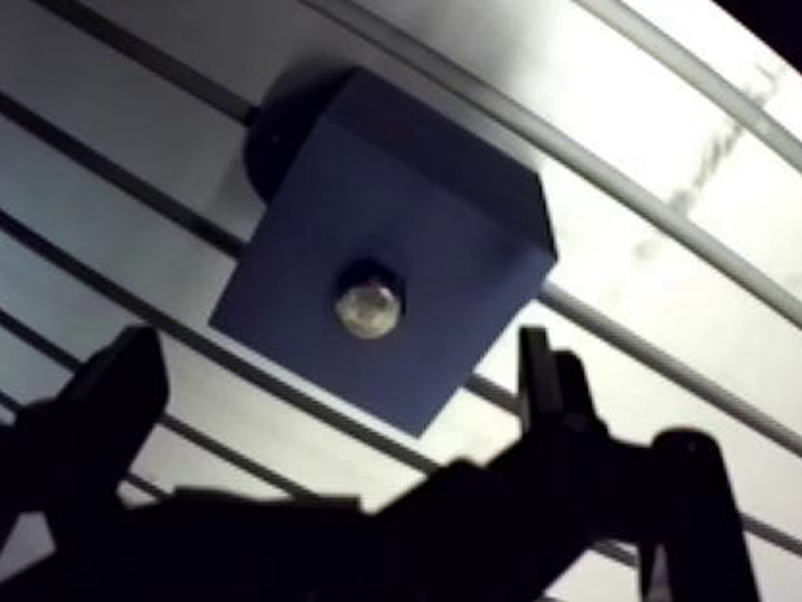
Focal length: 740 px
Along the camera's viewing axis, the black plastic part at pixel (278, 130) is 24.4 centimetres out.
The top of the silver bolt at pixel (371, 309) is 7.9 centimetres above the tabletop.
